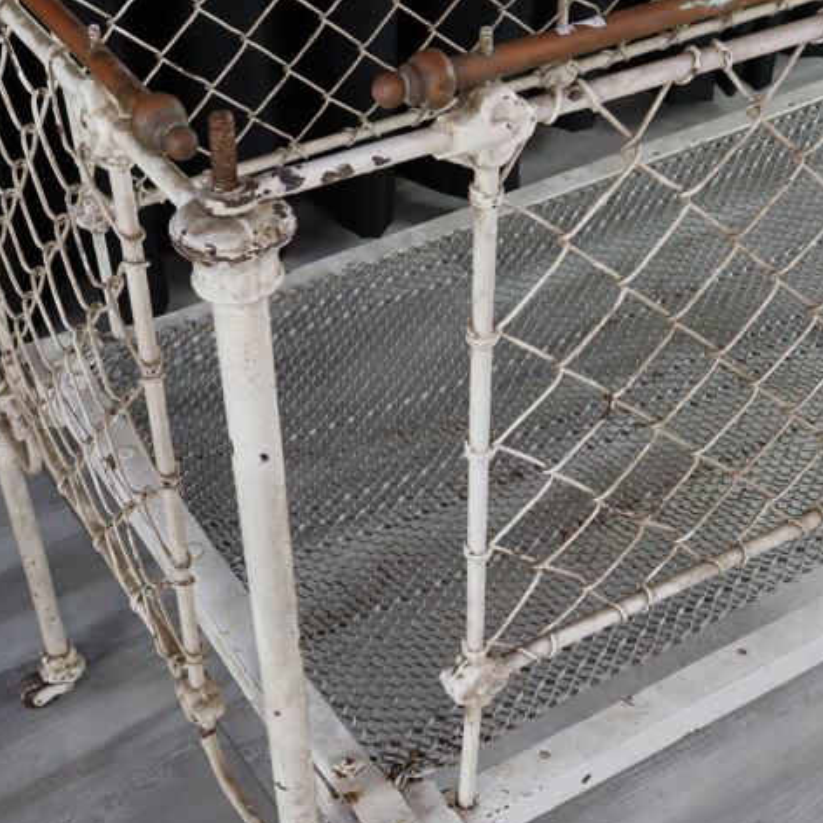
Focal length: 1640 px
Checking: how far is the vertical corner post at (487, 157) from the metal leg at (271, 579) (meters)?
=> 0.294
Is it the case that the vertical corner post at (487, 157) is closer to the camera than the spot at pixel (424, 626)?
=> yes
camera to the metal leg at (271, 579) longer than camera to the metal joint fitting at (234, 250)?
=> yes
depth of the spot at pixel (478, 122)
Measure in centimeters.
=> 92.4
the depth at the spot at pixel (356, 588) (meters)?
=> 1.487
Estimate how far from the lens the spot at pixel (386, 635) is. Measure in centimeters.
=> 143.4
